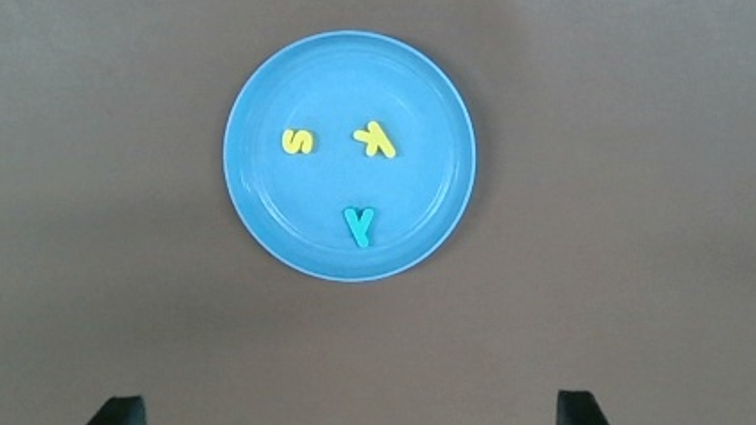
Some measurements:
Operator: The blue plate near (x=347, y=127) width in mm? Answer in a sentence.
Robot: It's about 197 mm across.
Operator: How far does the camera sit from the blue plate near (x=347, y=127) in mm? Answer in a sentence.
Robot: I'd say 557 mm.
